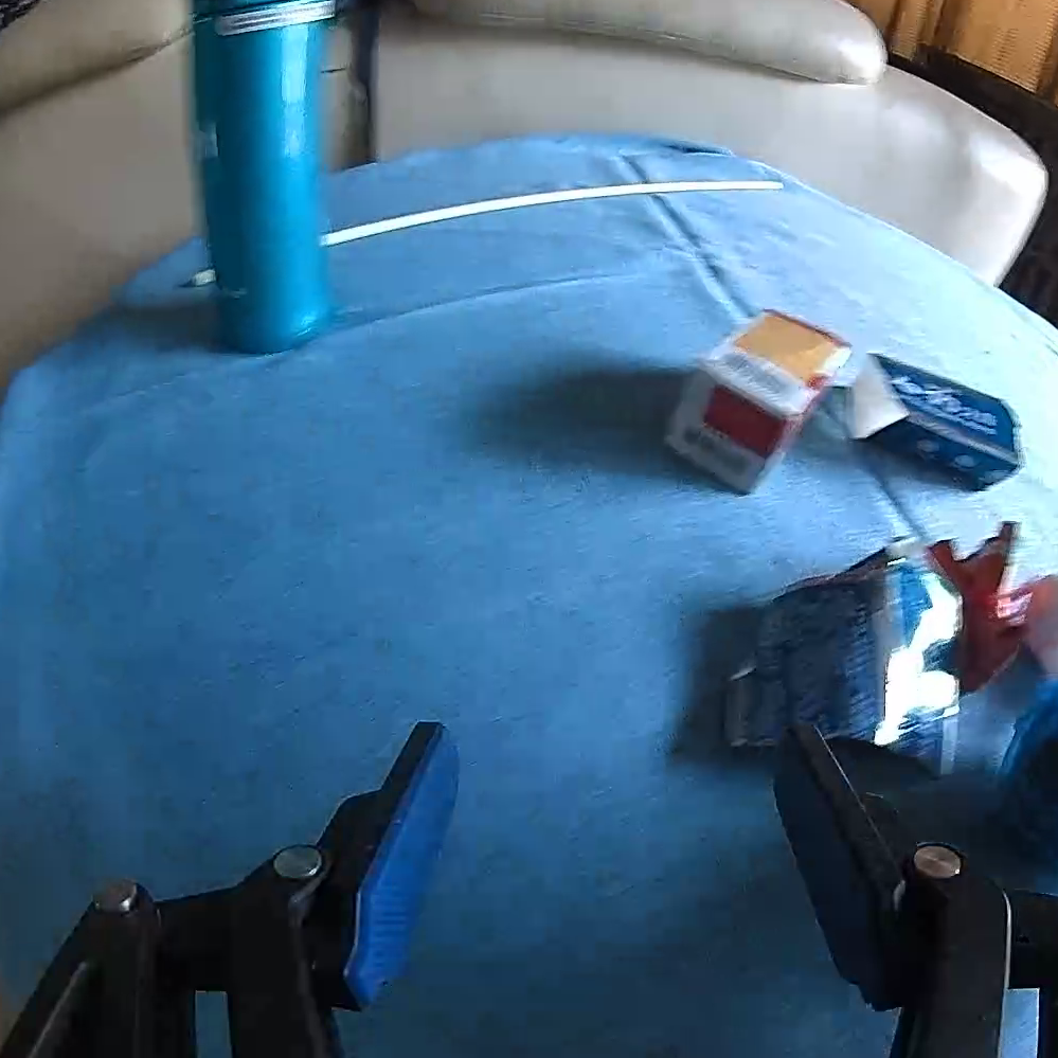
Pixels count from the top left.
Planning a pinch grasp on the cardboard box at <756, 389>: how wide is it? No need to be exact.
The breadth of the cardboard box at <756, 389> is about 47 mm.
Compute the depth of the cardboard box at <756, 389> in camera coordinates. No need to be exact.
The z-distance from the camera to the cardboard box at <756, 389> is 245 mm.
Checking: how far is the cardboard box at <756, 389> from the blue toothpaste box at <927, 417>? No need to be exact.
The blue toothpaste box at <927, 417> lies at a distance from the cardboard box at <756, 389> of about 107 mm.
